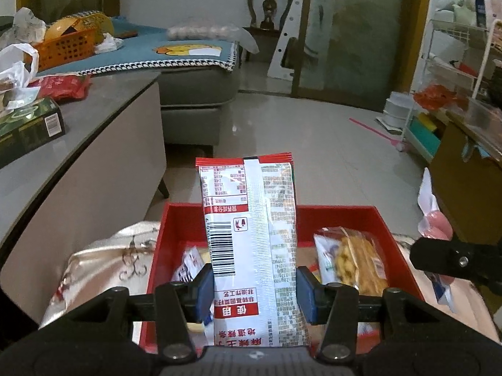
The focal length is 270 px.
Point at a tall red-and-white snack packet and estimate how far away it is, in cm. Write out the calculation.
Position in the image: (250, 232)
Opposite edges: (209, 256), (296, 249)
Size in pixels = sqrt((296 - 209)**2 + (256 - 249)**2) = 87 px
True size ~ 4.7 cm
Depth = focal length * true size / size in pixels = 270 * 4.7 / 87 = 14.6 cm
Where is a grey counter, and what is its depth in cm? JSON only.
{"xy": [83, 130], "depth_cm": 33.3}
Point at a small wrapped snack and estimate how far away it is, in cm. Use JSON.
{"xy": [190, 265], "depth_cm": 27.8}
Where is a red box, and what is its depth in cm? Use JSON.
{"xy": [384, 244], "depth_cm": 31.8}
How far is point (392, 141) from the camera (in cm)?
132.8
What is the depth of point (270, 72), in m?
2.01
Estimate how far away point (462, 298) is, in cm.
31.1
